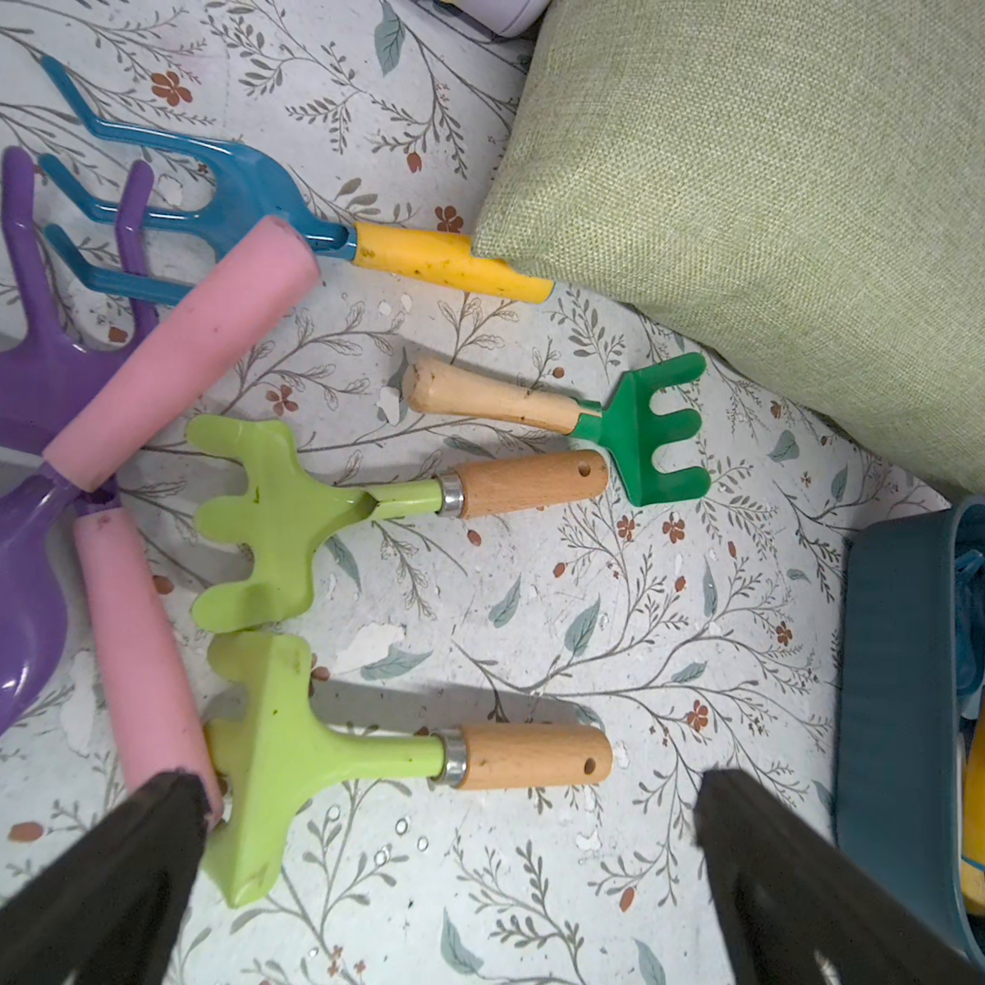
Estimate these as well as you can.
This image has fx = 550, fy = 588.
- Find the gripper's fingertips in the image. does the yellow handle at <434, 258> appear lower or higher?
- higher
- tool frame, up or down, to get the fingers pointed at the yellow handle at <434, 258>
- up
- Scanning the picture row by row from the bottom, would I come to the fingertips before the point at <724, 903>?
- no
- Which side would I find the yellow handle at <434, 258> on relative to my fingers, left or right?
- left
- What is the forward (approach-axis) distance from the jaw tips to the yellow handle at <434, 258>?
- 7.9in
